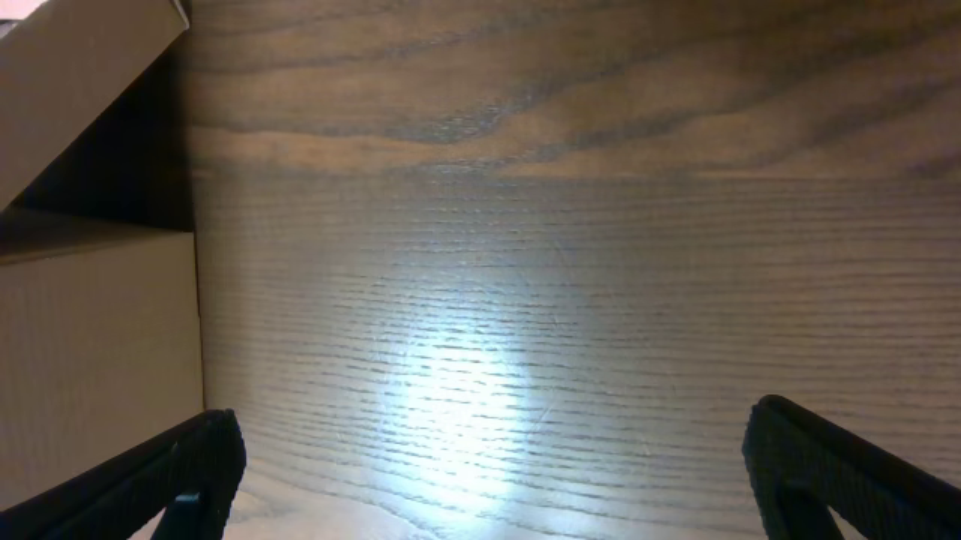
I'd like the distance from the camera to the box at pixel 101,387. I need it in mm. 208 mm from the camera.
Which direction and how far sideways to align the fingertips with the box at pixel 101,387? I need it in mm. Just about 162 mm to the left.
